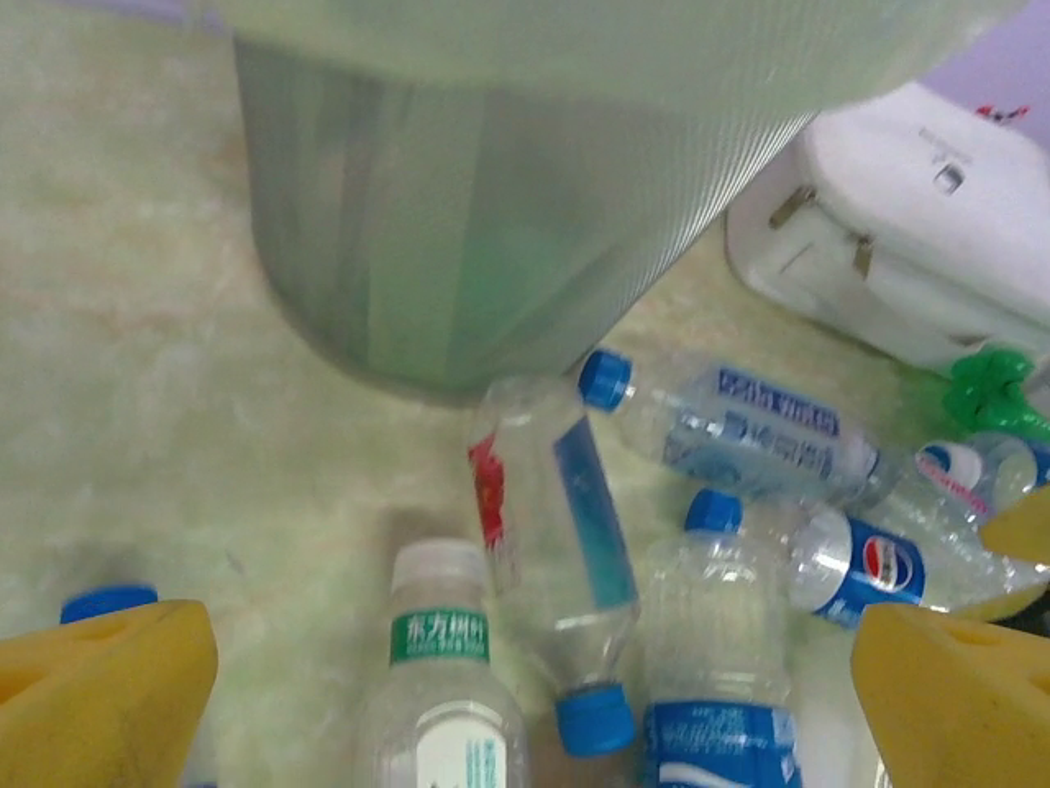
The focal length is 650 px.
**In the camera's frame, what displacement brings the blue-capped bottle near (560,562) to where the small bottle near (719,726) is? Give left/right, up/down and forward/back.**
right by 6.1 cm; down by 5.9 cm; back by 2.2 cm

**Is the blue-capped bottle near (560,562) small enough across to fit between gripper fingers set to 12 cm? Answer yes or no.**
yes

